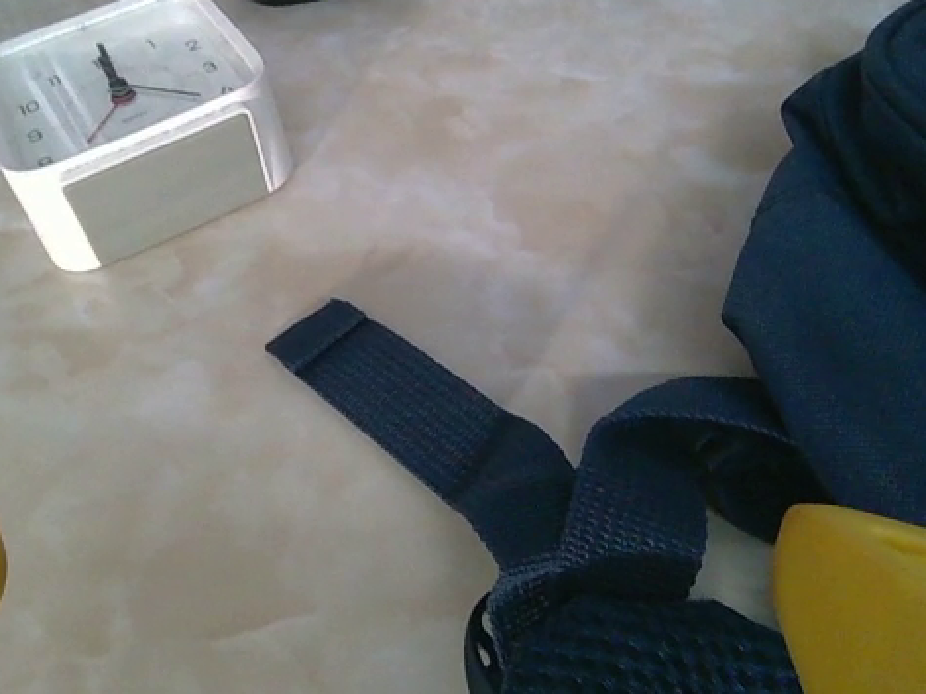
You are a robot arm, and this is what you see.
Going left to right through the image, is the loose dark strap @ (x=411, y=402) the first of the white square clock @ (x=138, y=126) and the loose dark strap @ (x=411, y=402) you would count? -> no
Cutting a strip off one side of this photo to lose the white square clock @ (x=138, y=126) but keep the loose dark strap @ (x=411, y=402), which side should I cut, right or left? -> left
